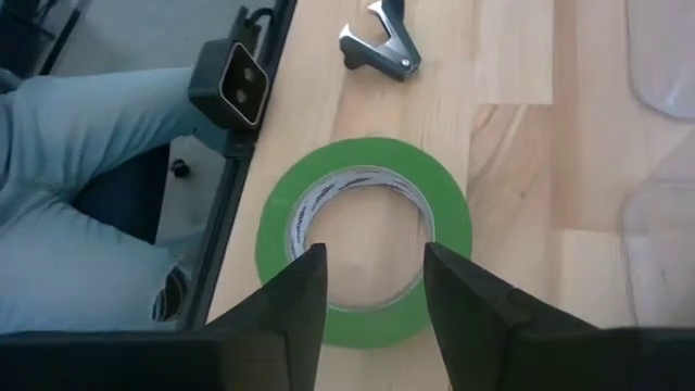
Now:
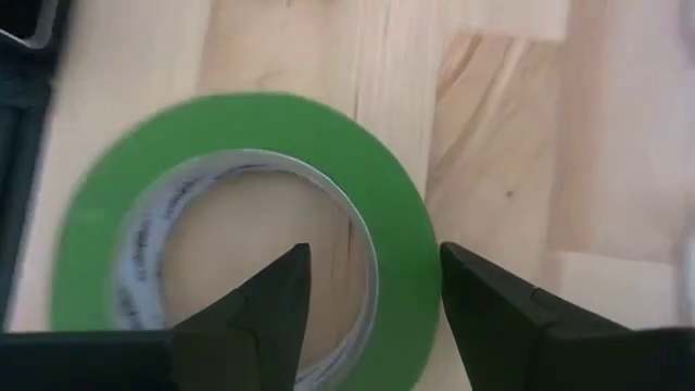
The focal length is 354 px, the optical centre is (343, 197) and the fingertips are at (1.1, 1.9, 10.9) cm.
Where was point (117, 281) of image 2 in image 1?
[288, 241]
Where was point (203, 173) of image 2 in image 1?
[335, 182]
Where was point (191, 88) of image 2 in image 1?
[328, 140]
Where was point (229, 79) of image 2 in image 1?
[349, 134]
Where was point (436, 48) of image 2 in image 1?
[469, 113]
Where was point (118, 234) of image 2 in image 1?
[290, 213]
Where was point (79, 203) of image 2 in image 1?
[276, 192]
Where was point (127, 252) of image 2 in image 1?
[294, 224]
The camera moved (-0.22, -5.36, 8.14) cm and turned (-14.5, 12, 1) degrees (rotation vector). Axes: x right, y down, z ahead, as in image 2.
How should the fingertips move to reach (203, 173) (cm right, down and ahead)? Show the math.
Match in image 1: (335, 182)
Lens distortion: small
Corrected for the turn = (335, 182) rotated by (14.5, -12, -1) degrees = (256, 88)
Parallax in y = 88 − 173 = -85 px
Pixels from centre = 88 − 197 = -109 px
Depth = (focal length × move down − pixels from centre × move ahead) / parallax = (354 × (-5.36) − (-109) × 8.14) / (-85) = (-1897.44 − (-887.26)) / (-85) = -1010.18 / (-85) = 11.9 cm
Right of the camera = (x − centre x) × depth / focal length = (203 − 343) × 11.9 / 354 = -4.7 cm
Down from the camera = (y − centre y) × depth / focal length = (173 − 197) × 11.9 / 354 = -0.8 cm
Offset = (right, down, depth) − fingertips = (-4.7, -0.8, 11.9) − (1.1, 1.9, 10.9) = (-5.8, -2.7, 1.0) cm
If I closed now, would that point be between the fingertips? no
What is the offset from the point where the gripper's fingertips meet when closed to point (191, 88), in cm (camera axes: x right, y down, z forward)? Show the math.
Match in image 1: (328, 140)
Lens distortion: small
Corrected for the turn = (328, 140) rotated by (14.5, -12, -1) degrees = (245, 39)
Parallax in x = 245 − 191 = 54 px
Pixels from centre = 245 − 343 = -98 px
Depth = (focal length × move right − pixels from centre × move ahead) / parallax = (354 × (-0.22) − (-98) × 8.14) / 54 = (-77.88 − (-797.72)) / 54 = 719.84 / 54 = 13.3 cm
Right of the camera = (x − centre x) × depth / focal length = (191 − 343) × 13.3 / 354 = -5.7 cm
Down from the camera = (y − centre y) × depth / focal length = (88 − 197) × 13.3 / 354 = -4.1 cm
Offset = (right, down, depth) − fingertips = (-5.7, -4.1, 13.3) − (1.1, 1.9, 10.9) = (-6.8, -6.0, 2.4) cm
If I closed now, would that point be between the fingertips? no
